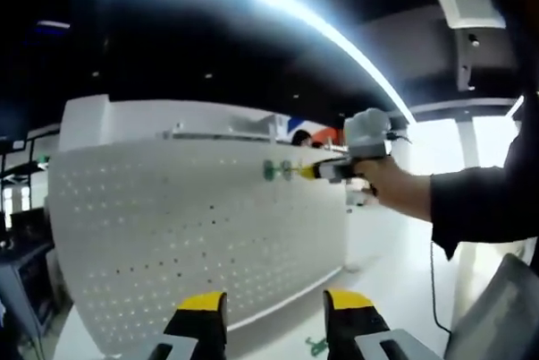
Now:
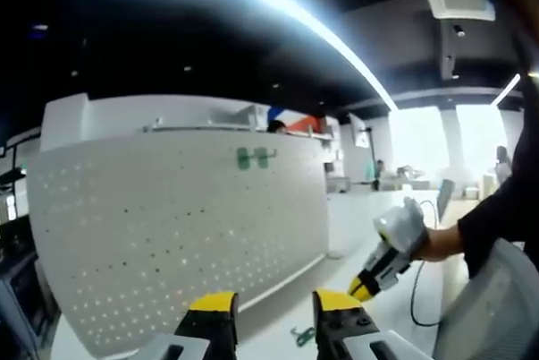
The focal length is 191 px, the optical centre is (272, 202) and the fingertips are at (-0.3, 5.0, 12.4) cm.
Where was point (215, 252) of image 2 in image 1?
[237, 260]
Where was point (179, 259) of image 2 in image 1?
[201, 265]
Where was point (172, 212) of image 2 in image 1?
[194, 219]
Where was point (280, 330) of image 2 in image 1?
[295, 339]
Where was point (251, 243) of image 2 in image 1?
[271, 252]
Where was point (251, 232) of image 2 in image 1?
[271, 242]
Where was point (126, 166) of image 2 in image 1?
[151, 171]
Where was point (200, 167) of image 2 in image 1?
[224, 176]
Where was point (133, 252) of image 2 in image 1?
[155, 256]
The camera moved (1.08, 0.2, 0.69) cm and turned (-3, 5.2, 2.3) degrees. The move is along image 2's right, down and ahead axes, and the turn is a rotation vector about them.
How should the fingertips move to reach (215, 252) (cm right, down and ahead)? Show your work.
In image 1: (237, 260)
Lens distortion: small
Corrected for the turn = (237, 260) rotated by (3, -5.2, -2.3) degrees = (222, 252)
Shift in x = 222 - 215 = 7 px, too small to triangulate
Depth ≈ 32.8 cm
Right of the camera ≈ -10.4 cm
Down from the camera ≈ 8.9 cm
From the fingertips = (right, down, depth) - fingertips = (-10.4, 8.9, 32.8) - (-0.3, 5.0, 12.4) = (-10.1, 3.9, 20.4) cm
Between the fingers? no
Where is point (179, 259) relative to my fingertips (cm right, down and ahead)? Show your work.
In image 1: (201, 265)
Lens distortion: too large to triangulate
Depth ≈ 28.0 cm
Right of the camera ≈ -15.6 cm
Down from the camera ≈ 9.4 cm
From the fingertips = (right, down, depth) - fingertips = (-15.6, 9.4, 28.0) - (-0.3, 5.0, 12.4) = (-15.3, 4.4, 15.6) cm
Between the fingers? no
